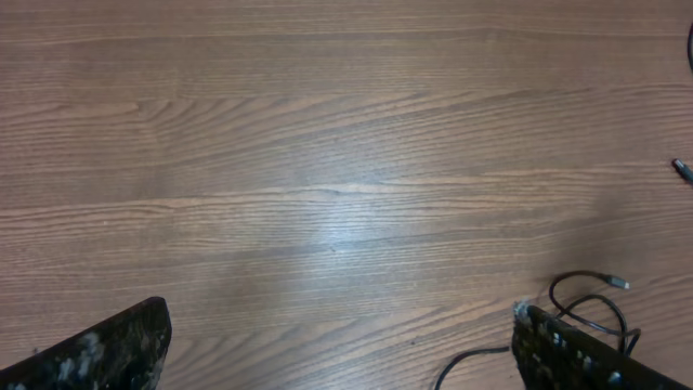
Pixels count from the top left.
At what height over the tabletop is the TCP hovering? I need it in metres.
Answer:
The drop is 0.332 m.
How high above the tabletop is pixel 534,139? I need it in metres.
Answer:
It's 0.000 m up.
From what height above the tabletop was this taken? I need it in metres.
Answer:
The camera is at 0.431 m.
